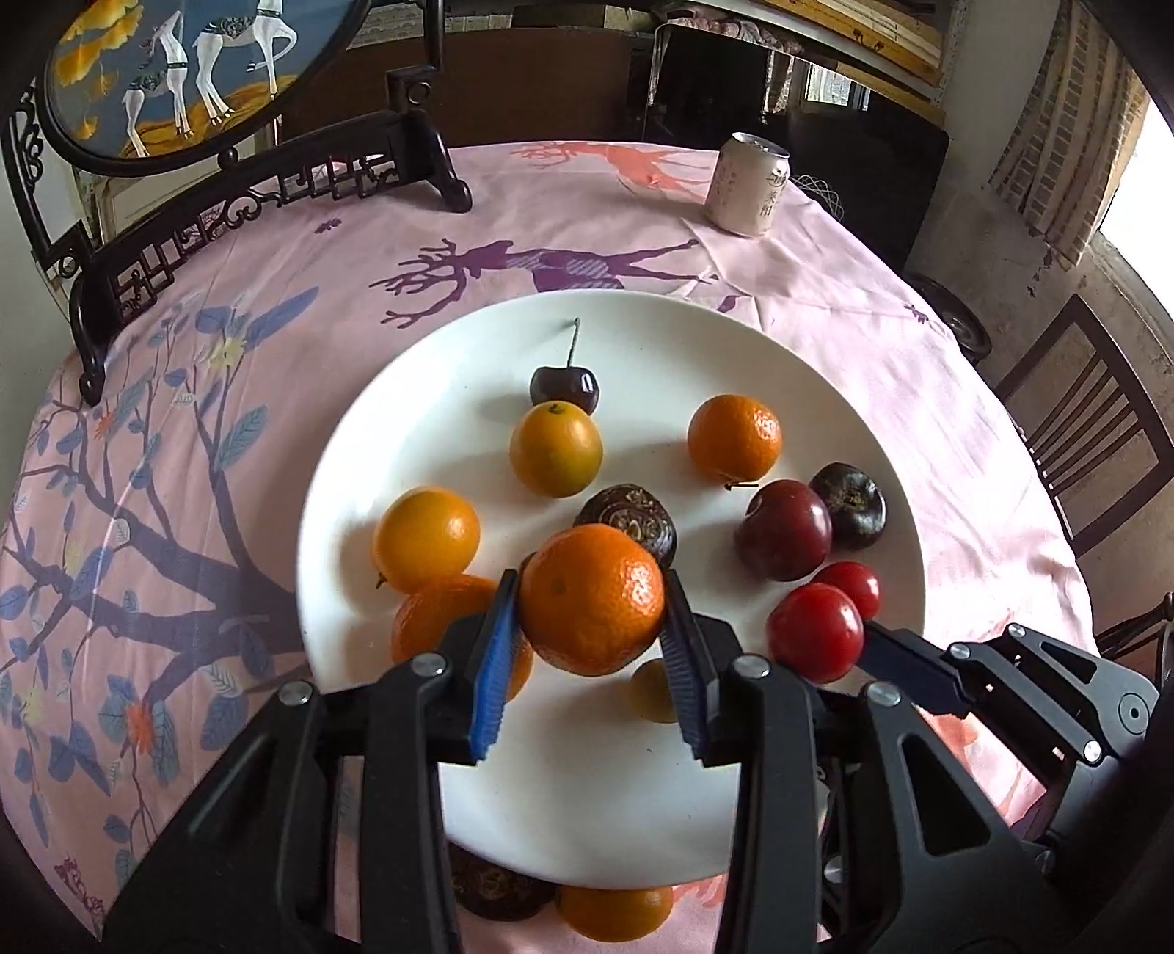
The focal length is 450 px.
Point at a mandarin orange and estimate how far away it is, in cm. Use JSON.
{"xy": [591, 580], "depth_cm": 10.1}
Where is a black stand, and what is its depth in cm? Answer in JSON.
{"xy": [257, 199], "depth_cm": 25.8}
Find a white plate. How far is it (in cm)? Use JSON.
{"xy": [588, 800], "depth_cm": 12.2}
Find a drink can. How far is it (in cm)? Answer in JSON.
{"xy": [749, 183], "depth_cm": 30.9}
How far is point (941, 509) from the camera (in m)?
0.21
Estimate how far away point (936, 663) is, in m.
0.09
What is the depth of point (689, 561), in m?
0.18
